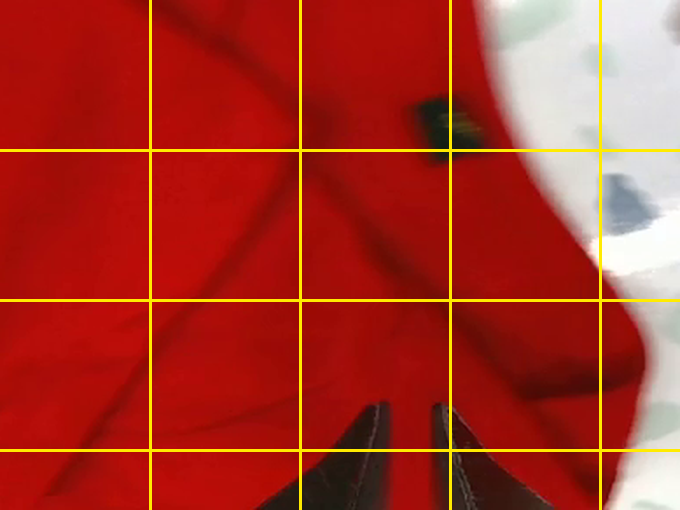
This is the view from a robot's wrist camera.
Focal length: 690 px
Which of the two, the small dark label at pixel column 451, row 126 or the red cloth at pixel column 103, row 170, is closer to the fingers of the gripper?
The small dark label
